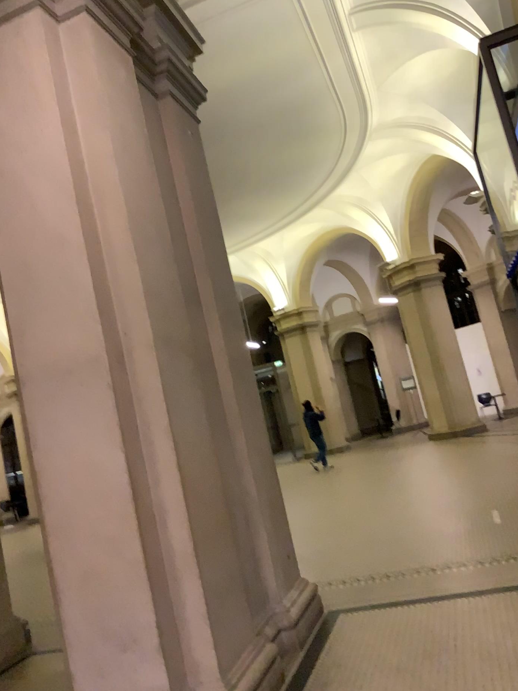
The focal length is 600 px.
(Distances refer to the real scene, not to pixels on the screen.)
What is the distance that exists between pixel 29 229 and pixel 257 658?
2567 mm

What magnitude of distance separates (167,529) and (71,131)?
84.8 inches

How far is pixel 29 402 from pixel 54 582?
930mm

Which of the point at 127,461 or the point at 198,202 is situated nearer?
the point at 127,461

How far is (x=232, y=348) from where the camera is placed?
431 centimetres

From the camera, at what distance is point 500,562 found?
4700mm

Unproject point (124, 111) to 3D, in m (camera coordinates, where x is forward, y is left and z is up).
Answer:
(3.53, 0.79, 1.38)

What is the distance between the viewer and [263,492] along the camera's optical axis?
4.28 m

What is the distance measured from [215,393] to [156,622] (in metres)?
1.43

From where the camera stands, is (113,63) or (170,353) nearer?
(170,353)

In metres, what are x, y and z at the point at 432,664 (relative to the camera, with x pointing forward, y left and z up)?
(3.27, -0.94, -1.72)

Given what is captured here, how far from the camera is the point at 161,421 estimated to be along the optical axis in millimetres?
3108

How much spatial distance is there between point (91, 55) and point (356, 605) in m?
4.03

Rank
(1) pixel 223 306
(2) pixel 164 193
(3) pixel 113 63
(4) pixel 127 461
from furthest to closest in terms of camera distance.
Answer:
(1) pixel 223 306 > (2) pixel 164 193 > (3) pixel 113 63 > (4) pixel 127 461

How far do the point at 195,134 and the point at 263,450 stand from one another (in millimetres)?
2517

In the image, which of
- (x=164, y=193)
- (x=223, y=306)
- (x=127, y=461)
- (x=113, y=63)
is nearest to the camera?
(x=127, y=461)

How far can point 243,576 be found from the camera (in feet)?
11.7

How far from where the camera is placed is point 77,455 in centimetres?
306

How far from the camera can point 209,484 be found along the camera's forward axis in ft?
11.1

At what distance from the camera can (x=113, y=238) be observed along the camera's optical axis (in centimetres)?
324

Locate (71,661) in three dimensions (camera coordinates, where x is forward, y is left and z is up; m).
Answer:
(3.00, 0.93, -1.56)

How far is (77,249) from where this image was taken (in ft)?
10.3
